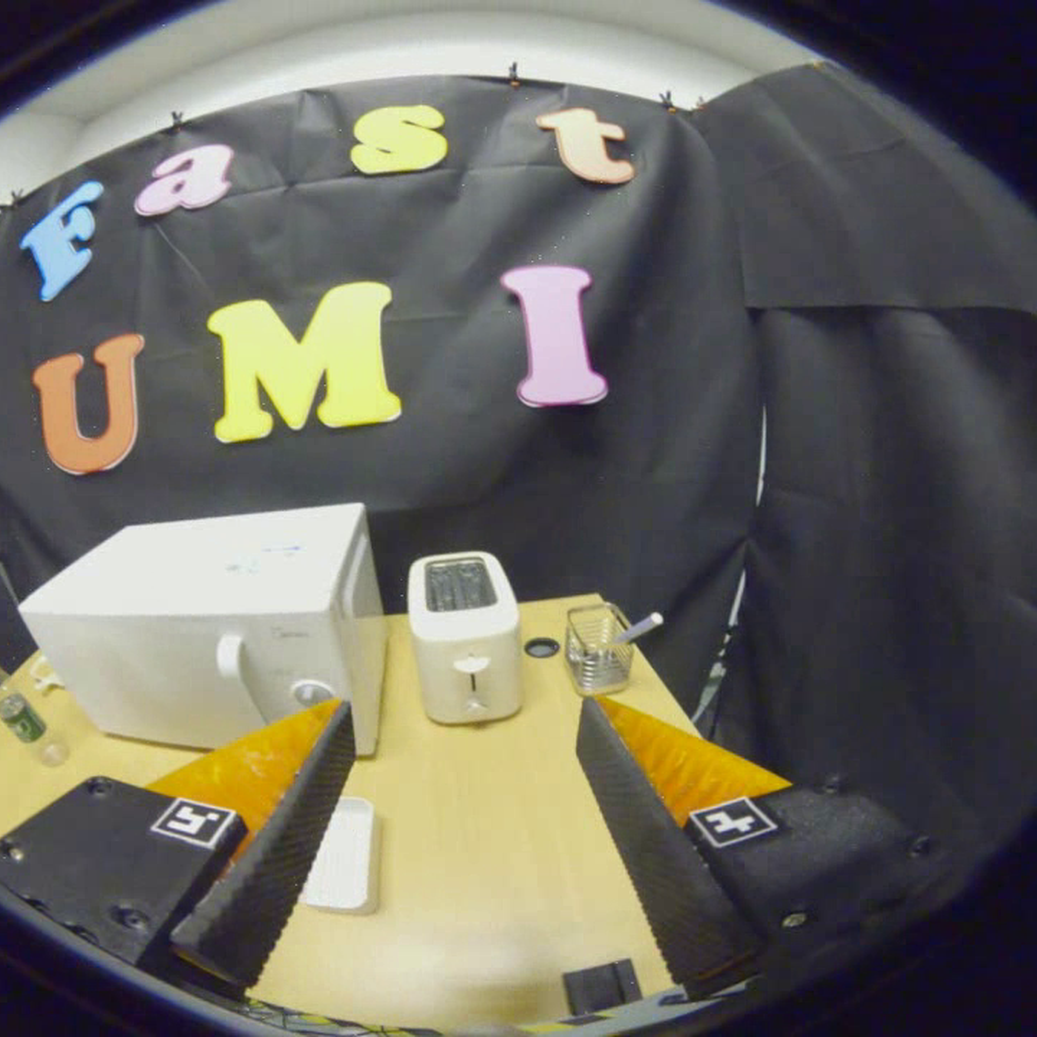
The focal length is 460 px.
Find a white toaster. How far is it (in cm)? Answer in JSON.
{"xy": [461, 599], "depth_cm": 56.3}
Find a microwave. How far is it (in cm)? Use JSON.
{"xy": [205, 624], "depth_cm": 38.5}
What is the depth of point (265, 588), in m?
0.420
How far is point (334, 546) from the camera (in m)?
0.516
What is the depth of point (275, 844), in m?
0.066
